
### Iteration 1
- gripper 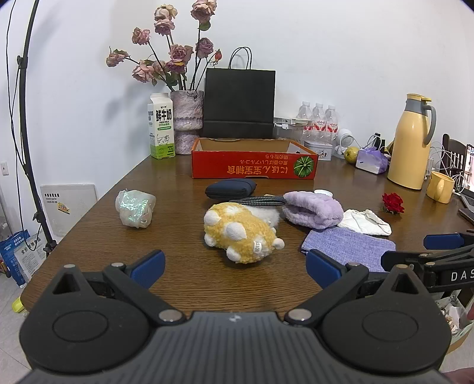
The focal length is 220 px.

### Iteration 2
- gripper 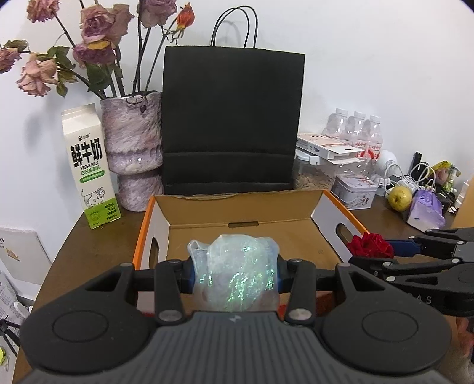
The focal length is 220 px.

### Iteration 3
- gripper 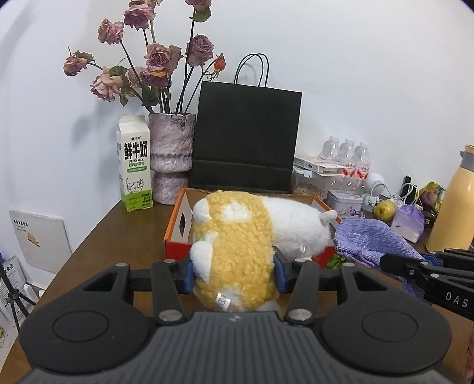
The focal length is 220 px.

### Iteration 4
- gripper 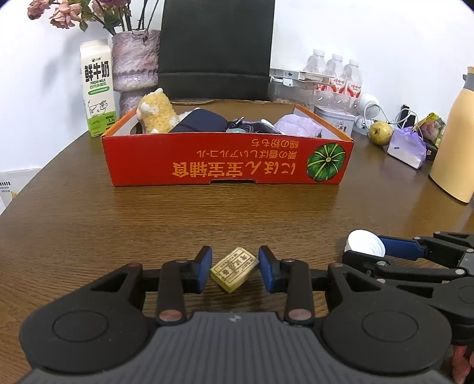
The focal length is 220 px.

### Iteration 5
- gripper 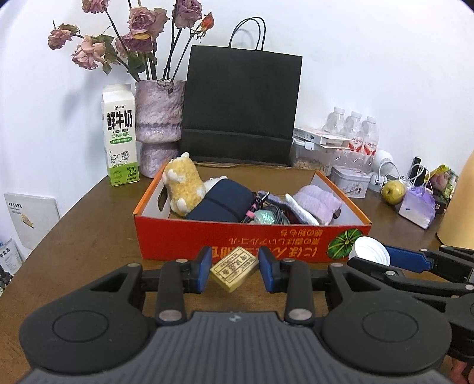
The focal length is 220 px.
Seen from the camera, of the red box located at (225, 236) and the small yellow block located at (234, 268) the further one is the red box.
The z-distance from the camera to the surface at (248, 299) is 9.4 inches.
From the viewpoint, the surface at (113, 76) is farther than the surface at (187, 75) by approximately 2.7 inches.
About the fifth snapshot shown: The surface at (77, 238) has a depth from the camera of 11.2 inches.
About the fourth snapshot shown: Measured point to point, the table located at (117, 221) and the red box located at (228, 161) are 5.6 inches apart.
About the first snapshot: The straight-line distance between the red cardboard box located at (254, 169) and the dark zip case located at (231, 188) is 7.8 inches.
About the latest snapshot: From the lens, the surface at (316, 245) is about 11.1 inches away.
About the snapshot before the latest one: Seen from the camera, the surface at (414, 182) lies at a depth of 13.6 inches.
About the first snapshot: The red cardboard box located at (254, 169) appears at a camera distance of 21.4 inches.
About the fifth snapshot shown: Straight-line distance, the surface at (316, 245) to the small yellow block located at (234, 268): 7.4 inches.
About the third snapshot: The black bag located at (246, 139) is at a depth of 20.8 inches.
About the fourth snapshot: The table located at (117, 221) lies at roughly 8.3 inches from the camera.
